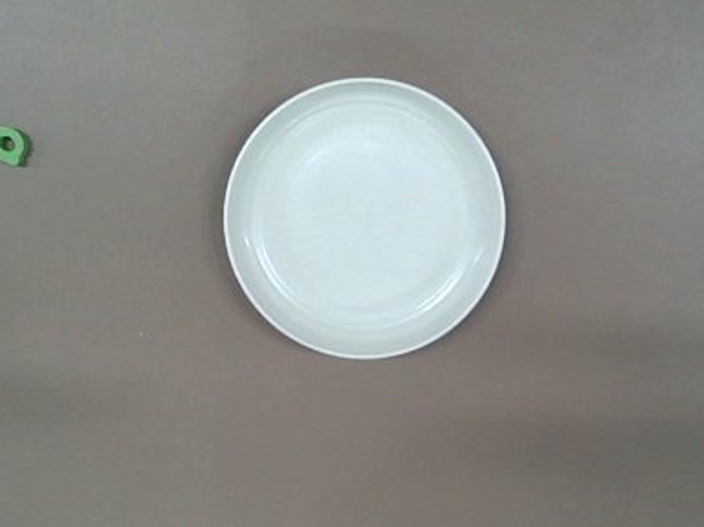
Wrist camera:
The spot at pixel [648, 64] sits 0.503 meters from the camera.
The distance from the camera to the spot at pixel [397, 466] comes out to 0.554 meters.
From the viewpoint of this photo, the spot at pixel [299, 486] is 0.558 meters away.
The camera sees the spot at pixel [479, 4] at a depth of 0.499 meters.
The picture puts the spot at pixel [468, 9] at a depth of 0.499 meters.
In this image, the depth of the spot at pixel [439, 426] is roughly 0.548 meters.
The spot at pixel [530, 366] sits 0.539 meters from the camera.
